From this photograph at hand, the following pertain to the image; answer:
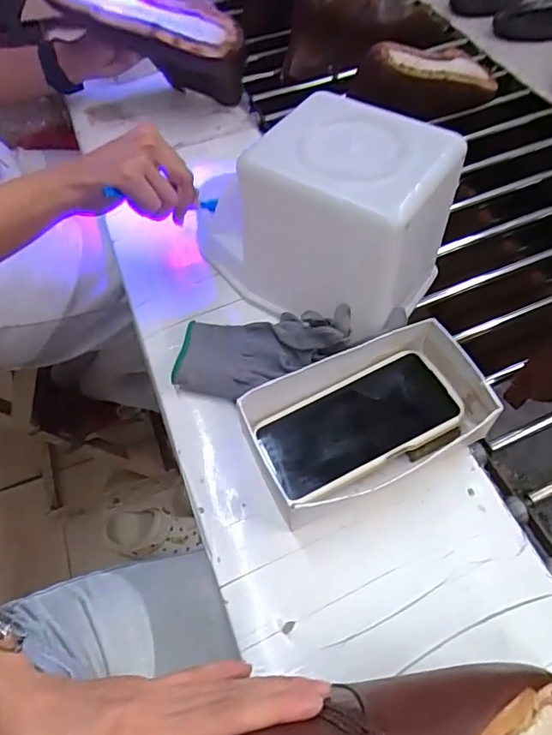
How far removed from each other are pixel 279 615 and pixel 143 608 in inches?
5.26

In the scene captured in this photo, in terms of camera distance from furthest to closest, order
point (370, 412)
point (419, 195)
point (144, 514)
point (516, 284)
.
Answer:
point (144, 514)
point (516, 284)
point (370, 412)
point (419, 195)

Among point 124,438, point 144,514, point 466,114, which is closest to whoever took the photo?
point 466,114

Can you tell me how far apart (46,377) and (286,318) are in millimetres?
614

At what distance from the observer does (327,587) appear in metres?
0.393

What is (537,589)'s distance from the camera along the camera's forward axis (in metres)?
0.387

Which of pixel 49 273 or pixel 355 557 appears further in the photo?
pixel 49 273

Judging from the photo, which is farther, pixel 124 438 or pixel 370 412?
pixel 124 438

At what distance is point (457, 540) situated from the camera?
16.14 inches

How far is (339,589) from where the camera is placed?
1.285 ft

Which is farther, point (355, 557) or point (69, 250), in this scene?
point (69, 250)

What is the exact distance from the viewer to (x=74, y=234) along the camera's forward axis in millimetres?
643

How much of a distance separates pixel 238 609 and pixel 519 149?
728 mm

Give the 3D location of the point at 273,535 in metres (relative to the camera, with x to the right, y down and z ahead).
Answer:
(-0.002, 0.130, 0.412)

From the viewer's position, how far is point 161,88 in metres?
0.813

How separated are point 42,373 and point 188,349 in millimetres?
564

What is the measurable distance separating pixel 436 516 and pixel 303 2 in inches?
30.49

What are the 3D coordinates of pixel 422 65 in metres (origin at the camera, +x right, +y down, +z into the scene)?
(0.193, -0.400, 0.703)

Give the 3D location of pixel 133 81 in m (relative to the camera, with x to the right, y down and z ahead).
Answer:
(-0.213, -0.427, 0.793)

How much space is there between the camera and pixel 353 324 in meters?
0.468

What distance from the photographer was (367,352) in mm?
456

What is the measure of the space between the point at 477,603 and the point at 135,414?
0.764m

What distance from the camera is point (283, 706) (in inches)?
9.84
